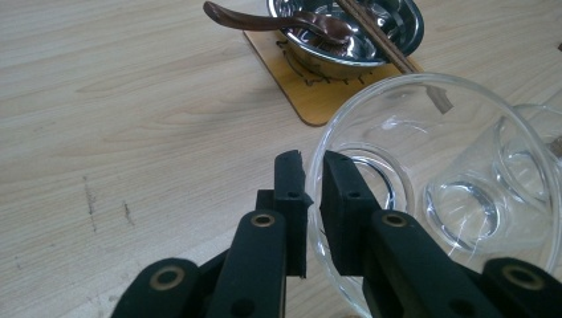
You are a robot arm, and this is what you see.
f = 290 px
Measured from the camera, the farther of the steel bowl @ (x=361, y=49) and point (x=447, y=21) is point (x=447, y=21).
